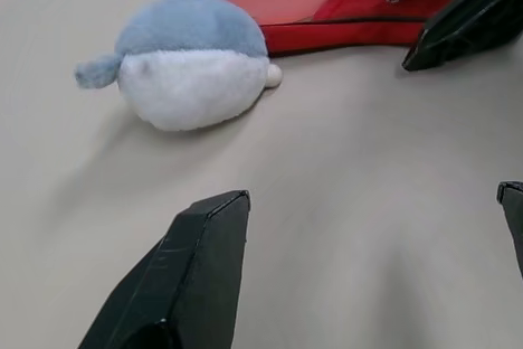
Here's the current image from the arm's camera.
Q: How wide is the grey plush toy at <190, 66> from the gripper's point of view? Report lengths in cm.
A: 7
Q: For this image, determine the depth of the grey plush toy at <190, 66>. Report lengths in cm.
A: 20
